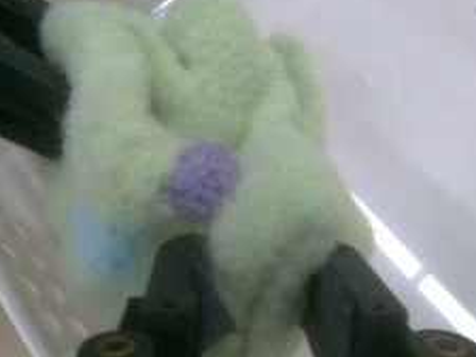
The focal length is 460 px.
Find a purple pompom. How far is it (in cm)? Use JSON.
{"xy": [202, 181], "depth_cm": 8.5}
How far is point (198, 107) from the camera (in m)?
0.098
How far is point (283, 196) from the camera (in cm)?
8.1
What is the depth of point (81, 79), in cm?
10.4
